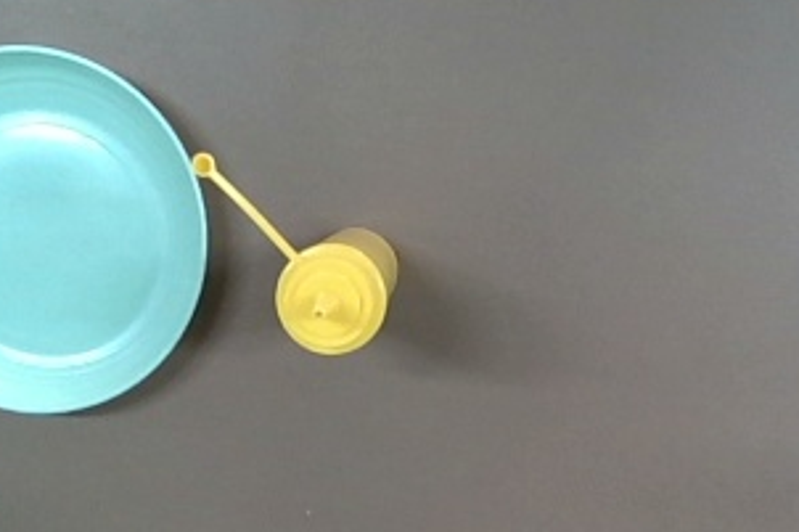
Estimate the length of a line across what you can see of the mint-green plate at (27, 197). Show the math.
True size ≈ 19.8 cm
Edges: (29, 48), (29, 411)
Size in the image = 411 - 48 = 363 px
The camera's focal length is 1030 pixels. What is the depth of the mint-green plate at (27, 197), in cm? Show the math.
Distance from the camera = focal length · true size / size in the image = 1030 · 19.8 / 363 = 56.2 cm
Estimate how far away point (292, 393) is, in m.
0.591
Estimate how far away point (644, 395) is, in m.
0.579
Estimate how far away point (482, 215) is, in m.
0.564
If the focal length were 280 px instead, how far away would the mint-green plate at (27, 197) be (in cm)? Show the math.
Distance from the camera = focal length · true size / size in the image = 280 · 19.8 / 363 = 15.3 cm
